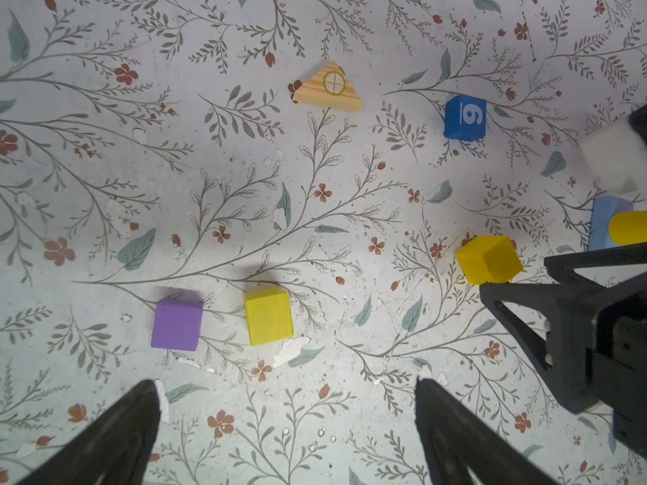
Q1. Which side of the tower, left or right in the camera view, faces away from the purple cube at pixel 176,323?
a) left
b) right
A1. b)

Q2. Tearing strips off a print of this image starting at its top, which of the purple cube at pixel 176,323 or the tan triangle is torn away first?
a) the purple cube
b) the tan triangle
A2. b)

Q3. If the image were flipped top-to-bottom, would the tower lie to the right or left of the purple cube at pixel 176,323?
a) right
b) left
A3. a)

